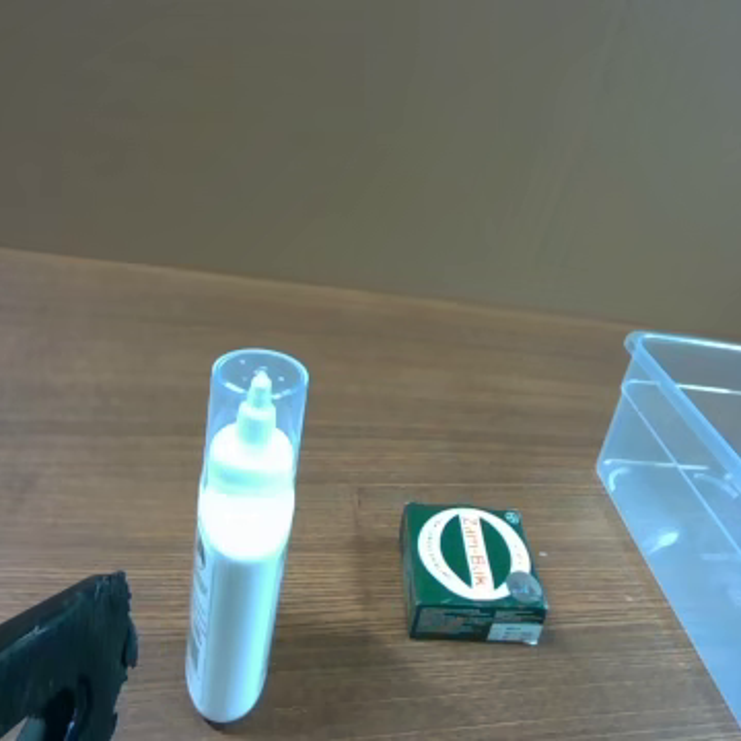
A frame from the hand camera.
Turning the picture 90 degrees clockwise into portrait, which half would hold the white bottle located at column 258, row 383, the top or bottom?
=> top
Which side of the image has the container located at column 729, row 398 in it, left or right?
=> right
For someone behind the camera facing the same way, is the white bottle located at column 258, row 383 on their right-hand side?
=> no
